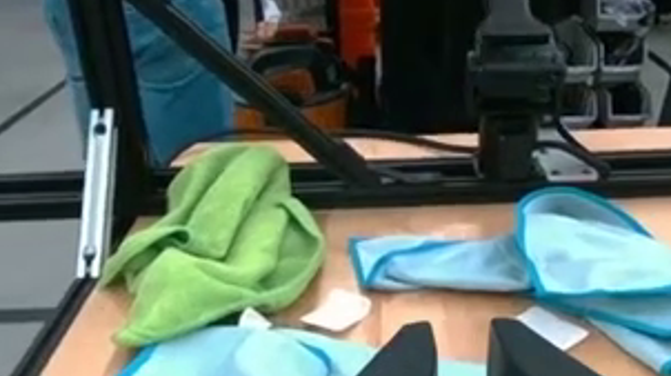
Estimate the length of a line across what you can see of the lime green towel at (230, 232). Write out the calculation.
Actual span ≈ 16.7 cm
Endpoints: (106, 265), (308, 213)
Span in the image = √((308 - 106)² + (265 - 213)²) = 209 px
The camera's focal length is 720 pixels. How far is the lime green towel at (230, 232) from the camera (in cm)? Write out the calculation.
Distance = focal length × actual span / span in the image = 720 × 16.7 / 209 = 57.5 cm
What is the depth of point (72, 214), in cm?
68.4
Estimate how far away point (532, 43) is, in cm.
63.1
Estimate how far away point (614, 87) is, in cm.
234.2
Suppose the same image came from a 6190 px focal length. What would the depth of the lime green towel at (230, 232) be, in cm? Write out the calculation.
Distance = focal length × actual span / span in the image = 6190 × 16.7 / 209 = 494.6 cm
